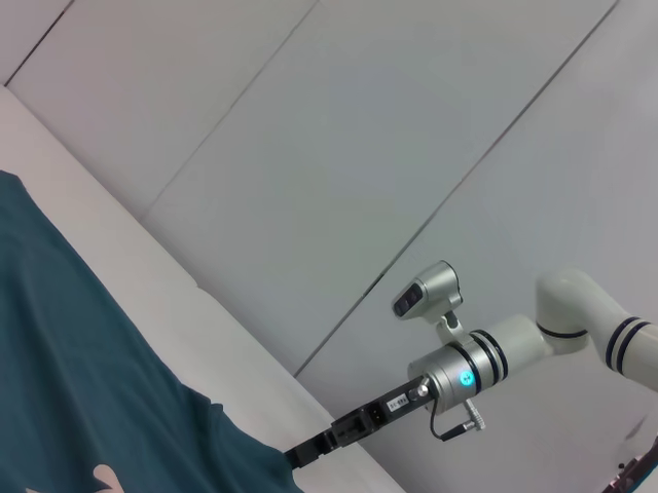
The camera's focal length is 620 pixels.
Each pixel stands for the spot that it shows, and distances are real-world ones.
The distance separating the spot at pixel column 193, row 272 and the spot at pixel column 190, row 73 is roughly 35.1 cm.
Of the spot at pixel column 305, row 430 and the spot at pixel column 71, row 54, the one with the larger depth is the spot at pixel column 71, row 54.
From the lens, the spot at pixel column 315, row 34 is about 103.9 cm away.
